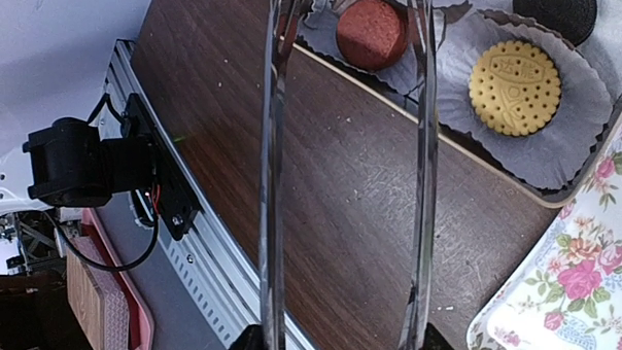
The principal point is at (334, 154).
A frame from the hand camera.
**Question:** Estimate the dark red cookie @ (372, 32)'s position minus the fingertip point, component-wise along the camera axes x right, y down, z forward, in millimeters.
**Answer:** (20, -124, 100)

